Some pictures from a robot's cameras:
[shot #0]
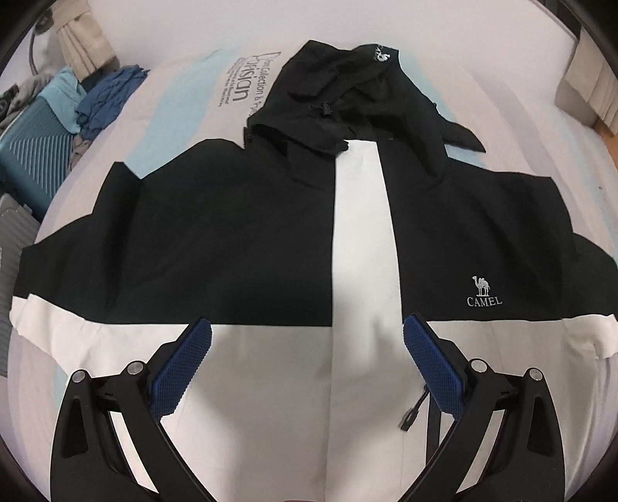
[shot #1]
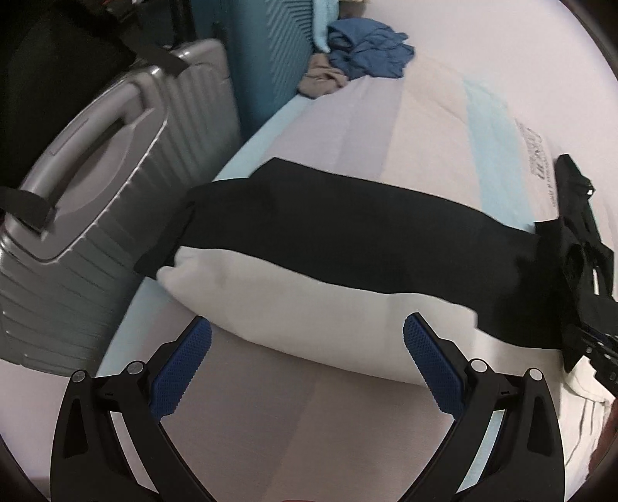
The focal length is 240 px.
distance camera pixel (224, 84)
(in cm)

roughly 23.4cm

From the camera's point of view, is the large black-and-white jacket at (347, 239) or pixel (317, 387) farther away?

the large black-and-white jacket at (347, 239)

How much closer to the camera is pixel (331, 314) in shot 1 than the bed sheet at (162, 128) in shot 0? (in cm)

15.7cm

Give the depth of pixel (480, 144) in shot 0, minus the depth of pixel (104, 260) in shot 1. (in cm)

9.5cm

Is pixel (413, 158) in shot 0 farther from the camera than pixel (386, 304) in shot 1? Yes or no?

yes

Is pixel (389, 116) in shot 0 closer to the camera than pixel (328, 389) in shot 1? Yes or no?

no

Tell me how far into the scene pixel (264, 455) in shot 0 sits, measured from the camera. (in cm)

roughly 11.7cm

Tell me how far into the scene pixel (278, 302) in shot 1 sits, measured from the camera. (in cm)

roughly 16.5cm

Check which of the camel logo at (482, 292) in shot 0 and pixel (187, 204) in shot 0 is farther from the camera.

pixel (187, 204) in shot 0

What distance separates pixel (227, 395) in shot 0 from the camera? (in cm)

roughly 13.8cm

